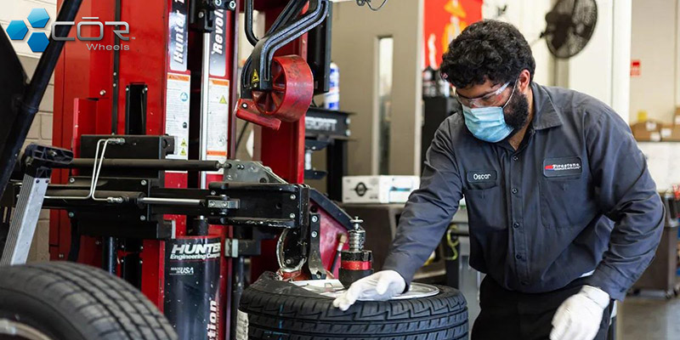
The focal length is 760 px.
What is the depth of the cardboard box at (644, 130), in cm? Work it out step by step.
Edges: (630, 128), (662, 128)
Physical span ~ 38.1 cm
Span in the image = 662 - 630 = 32 px
Distance from the camera = focal length * physical span / span in the image = 760 * 38.1 / 32 = 904.9 cm
